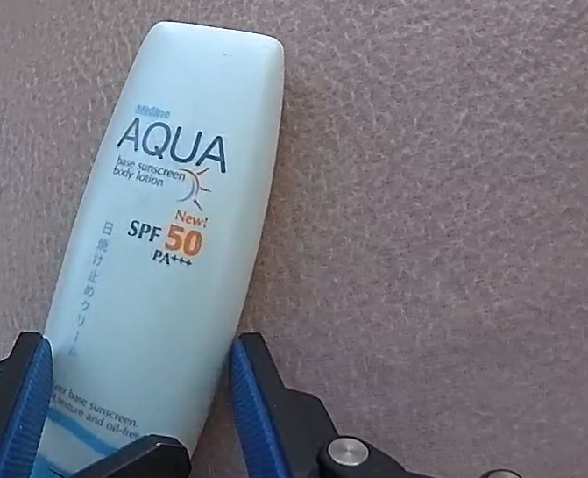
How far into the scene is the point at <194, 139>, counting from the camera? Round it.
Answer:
10 centimetres
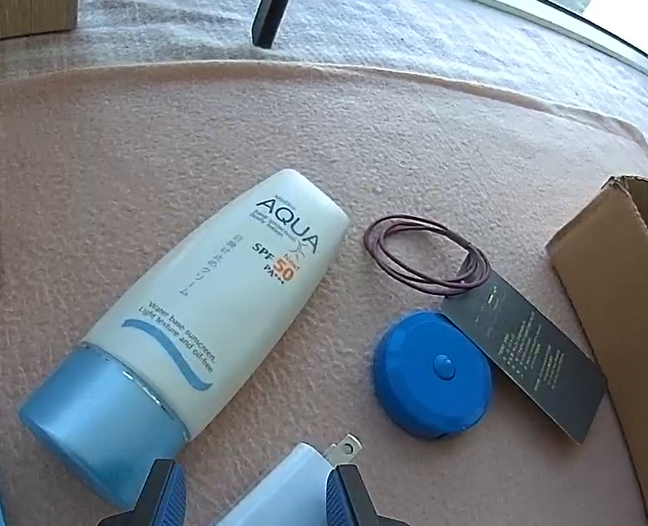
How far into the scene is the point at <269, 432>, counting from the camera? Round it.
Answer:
15 centimetres
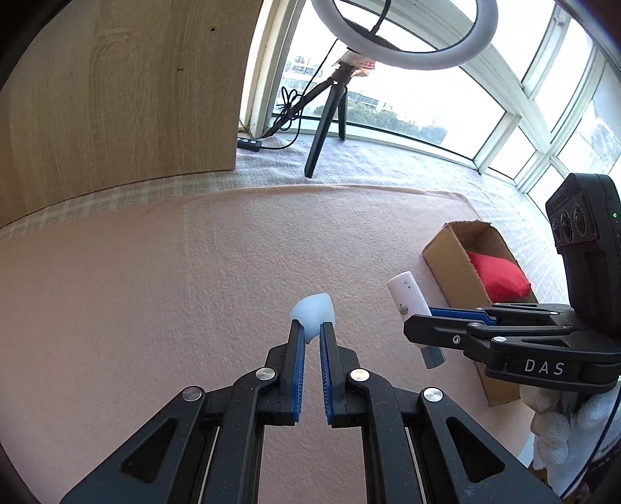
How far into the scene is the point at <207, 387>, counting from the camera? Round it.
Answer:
15 centimetres
